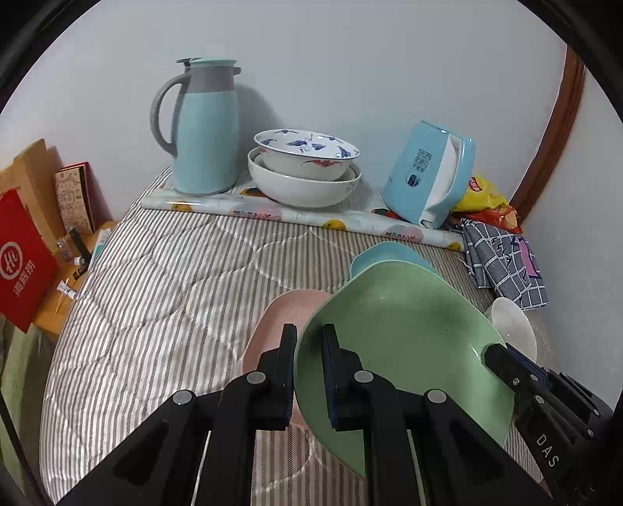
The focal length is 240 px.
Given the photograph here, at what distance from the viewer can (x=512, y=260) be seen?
37.8 centimetres

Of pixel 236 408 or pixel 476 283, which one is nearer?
pixel 236 408

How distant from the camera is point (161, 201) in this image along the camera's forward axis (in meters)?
0.33

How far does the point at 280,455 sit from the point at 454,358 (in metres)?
0.17

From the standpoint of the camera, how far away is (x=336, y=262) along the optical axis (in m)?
0.34

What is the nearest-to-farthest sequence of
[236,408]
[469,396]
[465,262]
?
[236,408]
[469,396]
[465,262]

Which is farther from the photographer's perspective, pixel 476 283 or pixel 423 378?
pixel 476 283

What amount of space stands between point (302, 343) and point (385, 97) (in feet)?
1.64

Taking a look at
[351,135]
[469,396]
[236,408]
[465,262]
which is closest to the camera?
[236,408]

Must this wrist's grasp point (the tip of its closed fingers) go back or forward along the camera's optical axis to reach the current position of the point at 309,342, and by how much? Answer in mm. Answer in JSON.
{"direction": "back", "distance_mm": 21}

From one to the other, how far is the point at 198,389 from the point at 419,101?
613mm

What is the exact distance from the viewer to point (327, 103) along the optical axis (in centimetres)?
39.0

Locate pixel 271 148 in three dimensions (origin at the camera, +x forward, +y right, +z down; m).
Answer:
(0.306, -0.051, -0.174)

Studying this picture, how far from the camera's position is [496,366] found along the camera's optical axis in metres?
0.12

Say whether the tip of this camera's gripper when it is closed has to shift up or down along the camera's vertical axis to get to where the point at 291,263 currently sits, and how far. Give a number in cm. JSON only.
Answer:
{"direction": "up", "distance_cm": 4.5}

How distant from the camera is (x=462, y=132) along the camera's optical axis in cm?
41.3

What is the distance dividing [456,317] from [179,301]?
28.1cm

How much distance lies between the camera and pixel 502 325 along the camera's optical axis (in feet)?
0.92

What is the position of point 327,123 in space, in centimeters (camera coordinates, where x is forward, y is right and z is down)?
(42.3, 4.1, -30.3)

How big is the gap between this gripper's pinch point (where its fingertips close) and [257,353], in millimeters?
108

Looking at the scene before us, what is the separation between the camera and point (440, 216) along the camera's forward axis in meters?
0.41

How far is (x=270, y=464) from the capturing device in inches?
6.33

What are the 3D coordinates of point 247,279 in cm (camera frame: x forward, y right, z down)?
(29.1, -7.5, 1.1)

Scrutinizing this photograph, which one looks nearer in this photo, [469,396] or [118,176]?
[469,396]

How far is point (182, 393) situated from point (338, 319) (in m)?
0.09

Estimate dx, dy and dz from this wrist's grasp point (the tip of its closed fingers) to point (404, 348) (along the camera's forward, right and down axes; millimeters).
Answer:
(16, 66, 17)

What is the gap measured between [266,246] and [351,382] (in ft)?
0.91
